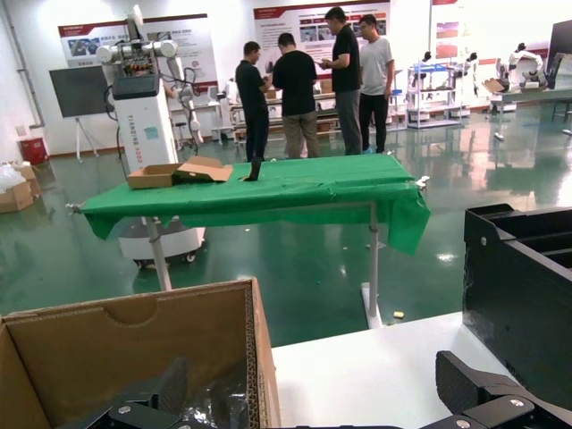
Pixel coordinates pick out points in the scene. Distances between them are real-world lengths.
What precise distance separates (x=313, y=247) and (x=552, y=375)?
2.094 metres

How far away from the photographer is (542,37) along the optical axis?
6.827m

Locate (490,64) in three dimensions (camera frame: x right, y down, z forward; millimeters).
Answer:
(4180, -3008, 7054)

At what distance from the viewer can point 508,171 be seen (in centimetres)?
365.1

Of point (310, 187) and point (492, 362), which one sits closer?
point (492, 362)

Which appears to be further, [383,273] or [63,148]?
[63,148]

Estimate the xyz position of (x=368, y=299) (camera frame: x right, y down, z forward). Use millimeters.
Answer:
(407, 420, 1693)

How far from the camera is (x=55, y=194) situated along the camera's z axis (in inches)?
174.07

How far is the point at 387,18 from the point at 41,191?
22.026 feet

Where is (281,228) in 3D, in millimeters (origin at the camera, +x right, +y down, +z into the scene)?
(-20, 123, 2796)

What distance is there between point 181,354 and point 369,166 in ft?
3.762

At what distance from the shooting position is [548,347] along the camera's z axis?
0.335 m

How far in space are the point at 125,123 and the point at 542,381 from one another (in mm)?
2306

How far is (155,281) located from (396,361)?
197.4cm

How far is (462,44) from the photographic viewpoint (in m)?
7.006

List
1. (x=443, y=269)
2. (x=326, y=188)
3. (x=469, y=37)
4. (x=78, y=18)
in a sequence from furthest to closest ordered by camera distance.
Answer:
(x=469, y=37) > (x=78, y=18) > (x=443, y=269) > (x=326, y=188)

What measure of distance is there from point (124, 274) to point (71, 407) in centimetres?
212.1

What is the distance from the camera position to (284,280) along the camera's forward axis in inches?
80.94

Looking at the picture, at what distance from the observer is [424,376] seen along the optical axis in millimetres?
406

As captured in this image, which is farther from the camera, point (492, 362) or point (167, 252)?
point (167, 252)

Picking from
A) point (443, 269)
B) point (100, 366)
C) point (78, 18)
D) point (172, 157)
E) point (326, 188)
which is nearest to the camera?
point (100, 366)

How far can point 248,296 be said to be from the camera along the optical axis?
1.052 feet

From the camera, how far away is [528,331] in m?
0.357
